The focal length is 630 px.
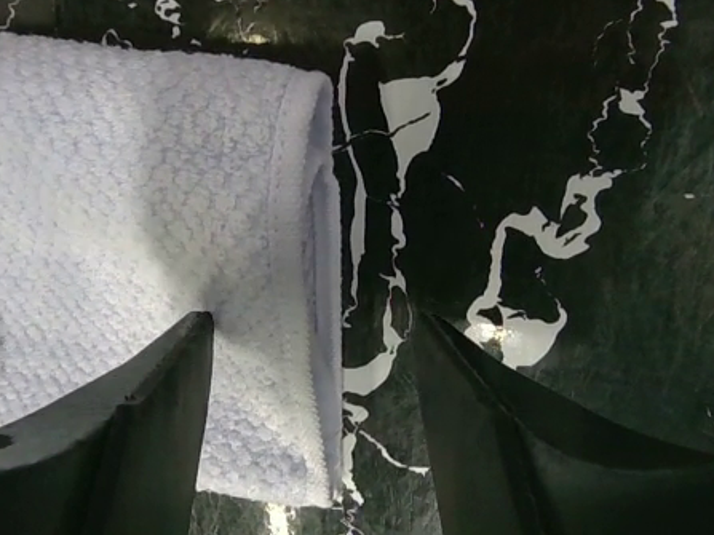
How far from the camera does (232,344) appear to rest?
14.9cm

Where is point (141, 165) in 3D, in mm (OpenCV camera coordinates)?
(-47, -22, 134)

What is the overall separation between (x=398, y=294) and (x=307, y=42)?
6.5 cm

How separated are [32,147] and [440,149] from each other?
9.4 centimetres

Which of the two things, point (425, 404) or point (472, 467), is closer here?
point (472, 467)

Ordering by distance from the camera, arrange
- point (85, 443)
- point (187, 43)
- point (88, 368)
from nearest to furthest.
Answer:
point (85, 443) → point (187, 43) → point (88, 368)

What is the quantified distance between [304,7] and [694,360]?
12.1 cm

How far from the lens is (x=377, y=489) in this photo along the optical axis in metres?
0.186

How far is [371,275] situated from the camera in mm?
159

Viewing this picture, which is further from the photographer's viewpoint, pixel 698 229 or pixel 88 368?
pixel 88 368

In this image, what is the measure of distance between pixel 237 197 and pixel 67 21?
68 mm

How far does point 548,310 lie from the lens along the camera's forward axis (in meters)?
0.153

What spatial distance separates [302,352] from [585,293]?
0.067m

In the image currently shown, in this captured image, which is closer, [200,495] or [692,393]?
[692,393]

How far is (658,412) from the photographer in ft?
0.517

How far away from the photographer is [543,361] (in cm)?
15.9

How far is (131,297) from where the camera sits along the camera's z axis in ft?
0.505

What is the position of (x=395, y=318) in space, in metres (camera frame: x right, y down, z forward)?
(0.010, 0.013, 0.162)

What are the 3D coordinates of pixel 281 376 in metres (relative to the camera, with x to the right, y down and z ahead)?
(-0.018, 0.026, 0.149)

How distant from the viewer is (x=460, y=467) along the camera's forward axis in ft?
0.354

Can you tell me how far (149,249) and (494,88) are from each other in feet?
0.281

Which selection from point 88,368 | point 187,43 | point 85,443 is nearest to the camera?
point 85,443

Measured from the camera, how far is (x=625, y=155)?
0.444 feet
